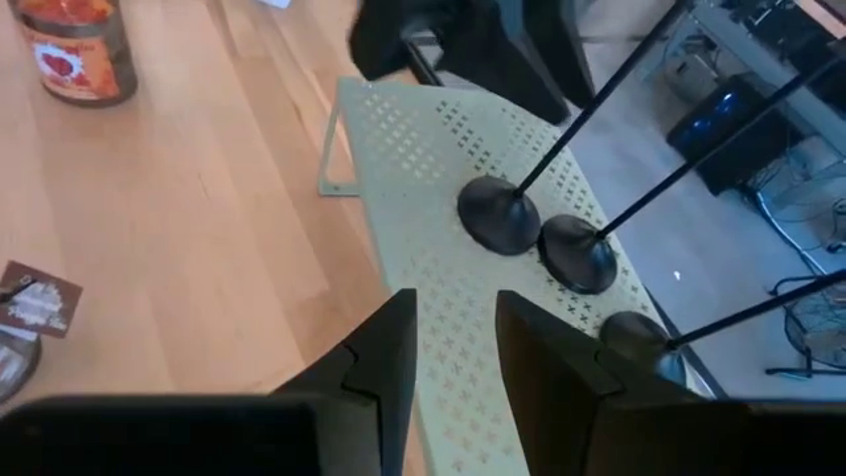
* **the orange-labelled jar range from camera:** 13.7 inches
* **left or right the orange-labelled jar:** Left
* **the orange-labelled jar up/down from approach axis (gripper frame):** Up: 3.5 inches
